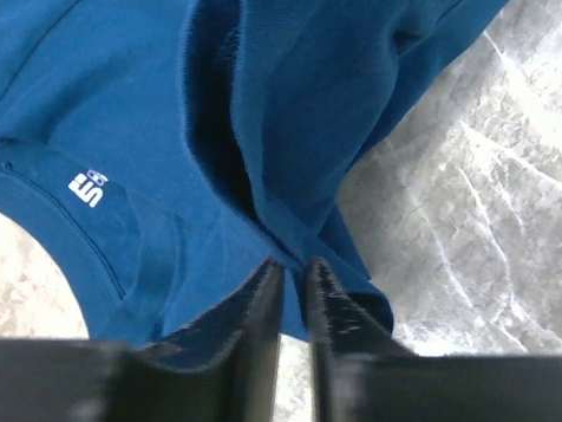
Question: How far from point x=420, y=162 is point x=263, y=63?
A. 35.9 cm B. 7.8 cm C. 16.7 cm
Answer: C

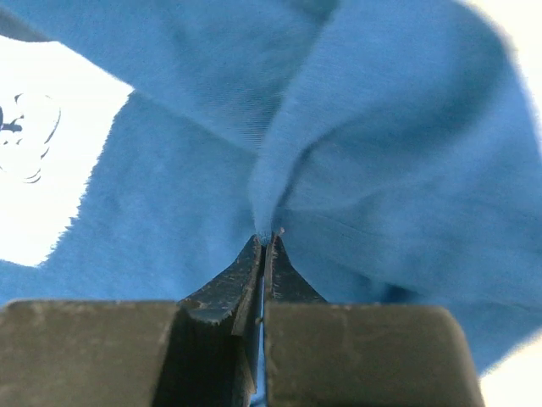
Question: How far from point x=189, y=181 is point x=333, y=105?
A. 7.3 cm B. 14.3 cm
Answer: A

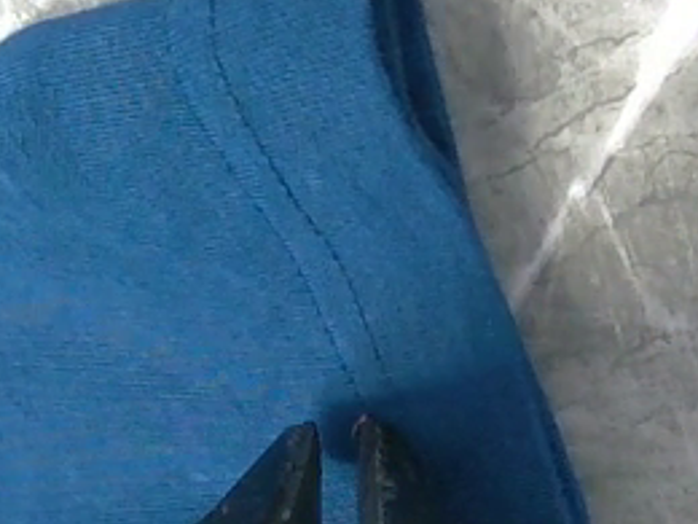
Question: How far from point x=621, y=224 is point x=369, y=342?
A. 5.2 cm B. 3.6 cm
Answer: B

